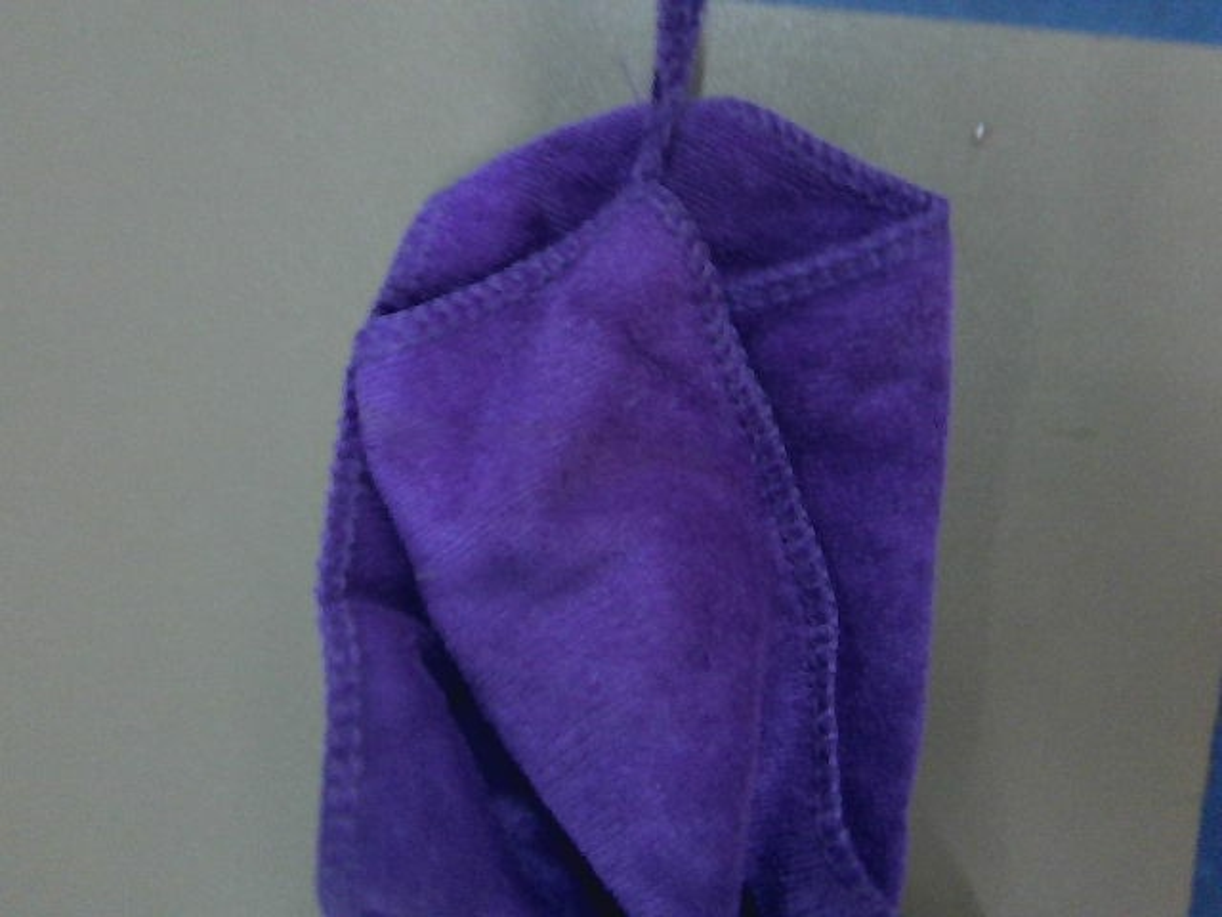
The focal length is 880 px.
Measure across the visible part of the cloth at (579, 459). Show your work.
True size ≈ 10.9 cm
Endpoints: (337, 454), (942, 468)
Apparent size = sqrt((942 - 337)^2 + (468 - 454)^2) = 605 px
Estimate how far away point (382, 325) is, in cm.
15.1
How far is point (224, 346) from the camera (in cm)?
17.5
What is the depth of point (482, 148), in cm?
17.1
